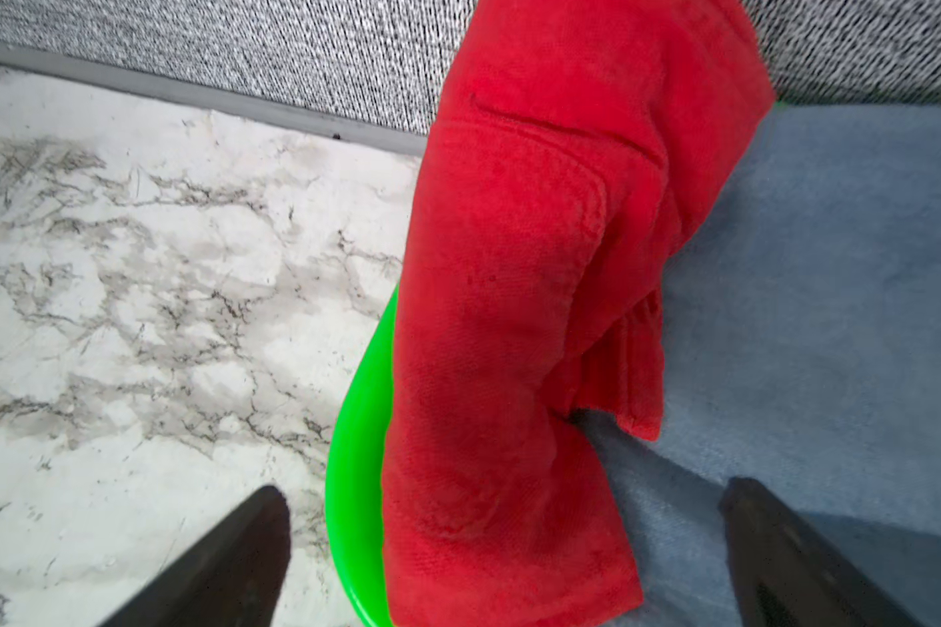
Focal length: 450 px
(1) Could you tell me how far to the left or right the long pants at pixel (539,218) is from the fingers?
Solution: Right by 9 millimeters.
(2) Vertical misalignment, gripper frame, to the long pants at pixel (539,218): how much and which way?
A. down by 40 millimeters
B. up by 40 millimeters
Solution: B
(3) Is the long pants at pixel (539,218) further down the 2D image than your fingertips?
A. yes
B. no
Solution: B
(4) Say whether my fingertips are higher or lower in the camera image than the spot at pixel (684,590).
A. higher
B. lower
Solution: A
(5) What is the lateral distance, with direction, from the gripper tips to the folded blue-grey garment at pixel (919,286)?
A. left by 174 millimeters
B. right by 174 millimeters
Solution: B
